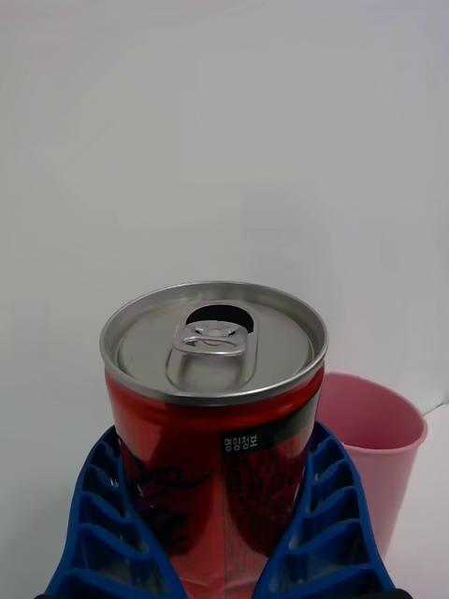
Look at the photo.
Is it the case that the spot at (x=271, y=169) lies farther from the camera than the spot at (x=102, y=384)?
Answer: Yes
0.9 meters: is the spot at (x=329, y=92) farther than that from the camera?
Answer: No
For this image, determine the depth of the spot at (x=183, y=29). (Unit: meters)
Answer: 0.287 meters
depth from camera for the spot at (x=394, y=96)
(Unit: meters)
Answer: 0.460 meters
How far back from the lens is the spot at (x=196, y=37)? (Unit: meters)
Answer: 0.295 meters
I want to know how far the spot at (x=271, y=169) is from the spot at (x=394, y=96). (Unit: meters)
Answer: 0.224 meters
